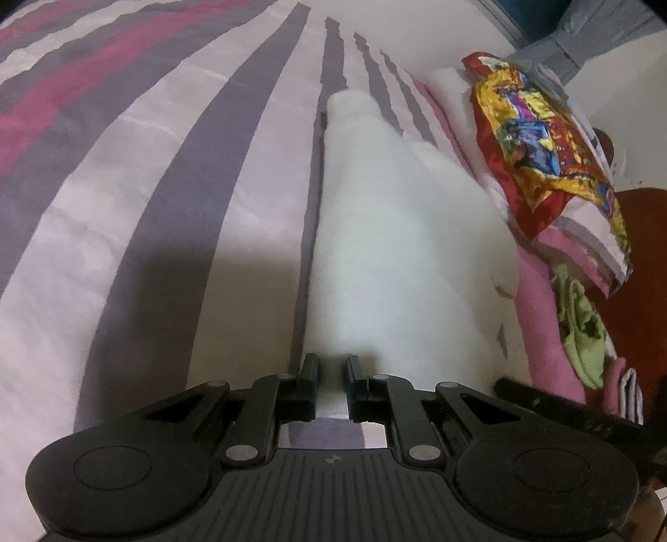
Q1. depth from camera for the spot at (x=189, y=242)
Give it in centimeters. No need to be exact. Tell me briefly.
A1. Looks like 16 centimeters.

Q2. In this picture, how far from the camera is the striped bedspread at (x=125, y=200)? Give it in centimeters. No need to be exact. Tell me briefly.
A2. About 14 centimeters from the camera.

Q3. For this image, determine the depth of the spot at (x=480, y=173). Give it in centimeters. No need to be exact. Tell me briefly.
A3. Maybe 54 centimeters.

Q4. Camera distance of the spot at (x=196, y=192)? Give it in centimeters. No need to be exact. Answer in a sentence.
A4. I'd say 17 centimeters.

Q5. Range to the spot at (x=191, y=434)? Give it in centimeters. No need to be exact. Tell me briefly.
A5. Somewhere near 6 centimeters.

Q6. Depth to the spot at (x=133, y=459), please. Give it in centimeters. No need to be exact. Answer in a sentence.
A6. Its depth is about 5 centimeters.

Q7. I need the actual distance from the spot at (x=133, y=459) to the striped bedspread at (x=125, y=200), not the on-screen one. Give it in centimeters. No need to be exact. Answer in a sentence.
A7. It's about 14 centimeters.

